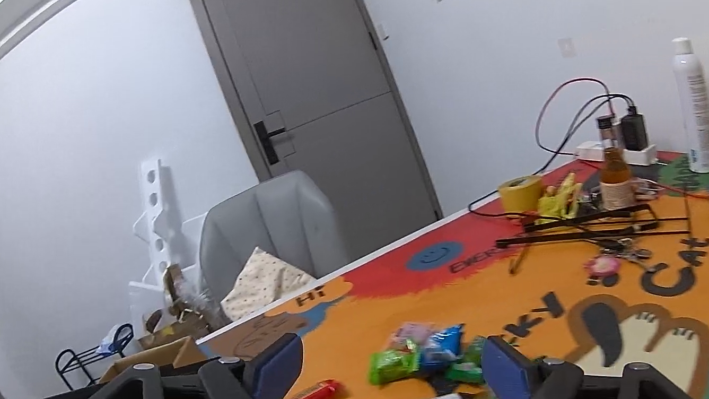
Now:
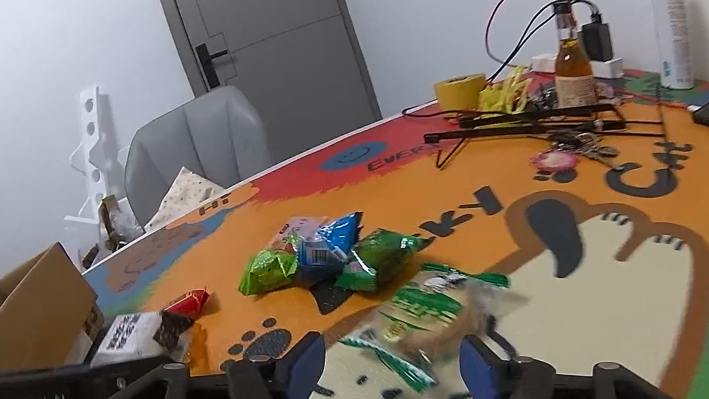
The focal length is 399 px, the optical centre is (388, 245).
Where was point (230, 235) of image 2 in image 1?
[338, 329]
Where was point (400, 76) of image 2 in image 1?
[451, 153]
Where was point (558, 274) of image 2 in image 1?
[605, 364]
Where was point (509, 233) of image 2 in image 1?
[570, 333]
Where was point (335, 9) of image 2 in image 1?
[385, 87]
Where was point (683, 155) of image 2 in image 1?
[702, 251]
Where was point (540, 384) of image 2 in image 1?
on the gripper
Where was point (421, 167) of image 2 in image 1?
[497, 272]
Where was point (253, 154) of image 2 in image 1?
[324, 238]
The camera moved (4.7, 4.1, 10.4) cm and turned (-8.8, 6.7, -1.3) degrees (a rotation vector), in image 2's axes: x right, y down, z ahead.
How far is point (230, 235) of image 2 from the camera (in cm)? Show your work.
Match in image 1: (338, 329)
Lens distortion: too large to triangulate
Depth ≈ 42.4 cm
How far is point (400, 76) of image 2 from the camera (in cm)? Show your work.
Match in image 1: (451, 153)
Lens distortion: too large to triangulate
Depth ≈ 163.5 cm
